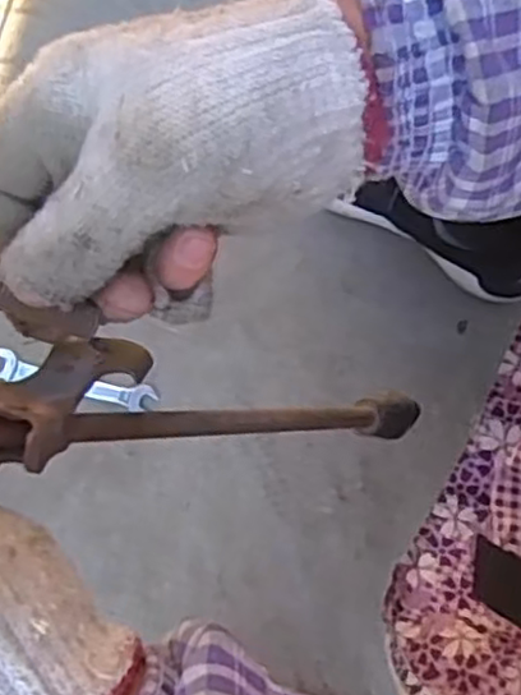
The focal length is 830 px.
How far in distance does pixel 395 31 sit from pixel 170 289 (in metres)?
0.11

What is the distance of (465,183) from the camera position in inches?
10.57

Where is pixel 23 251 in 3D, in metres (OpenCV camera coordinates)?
(-0.072, -0.029, 0.247)

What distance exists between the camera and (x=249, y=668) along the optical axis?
0.22 m

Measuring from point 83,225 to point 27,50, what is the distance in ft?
2.04

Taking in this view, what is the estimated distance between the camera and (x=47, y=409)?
0.813ft

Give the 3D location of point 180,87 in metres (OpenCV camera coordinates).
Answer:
(-0.023, -0.074, 0.231)

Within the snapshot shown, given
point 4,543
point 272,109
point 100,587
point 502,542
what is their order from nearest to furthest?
point 4,543, point 272,109, point 502,542, point 100,587

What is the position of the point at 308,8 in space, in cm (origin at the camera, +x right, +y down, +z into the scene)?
(1.4, -9.9, 24.0)

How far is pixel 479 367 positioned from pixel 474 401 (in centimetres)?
3.3

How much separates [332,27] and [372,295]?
1.867ft

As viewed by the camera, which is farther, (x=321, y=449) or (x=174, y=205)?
(x=321, y=449)

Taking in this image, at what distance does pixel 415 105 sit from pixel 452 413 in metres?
0.56

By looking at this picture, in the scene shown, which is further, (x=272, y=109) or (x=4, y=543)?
(x=272, y=109)

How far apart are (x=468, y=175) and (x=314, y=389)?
52.9 cm

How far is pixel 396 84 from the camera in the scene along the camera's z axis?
252mm

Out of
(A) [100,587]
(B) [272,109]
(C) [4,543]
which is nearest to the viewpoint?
(C) [4,543]

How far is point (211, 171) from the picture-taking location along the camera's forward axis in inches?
9.25

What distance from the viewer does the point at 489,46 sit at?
23.9 cm

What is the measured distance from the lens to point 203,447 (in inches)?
30.03

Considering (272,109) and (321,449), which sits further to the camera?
(321,449)

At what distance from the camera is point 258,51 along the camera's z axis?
235mm

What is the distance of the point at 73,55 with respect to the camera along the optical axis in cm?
24.9
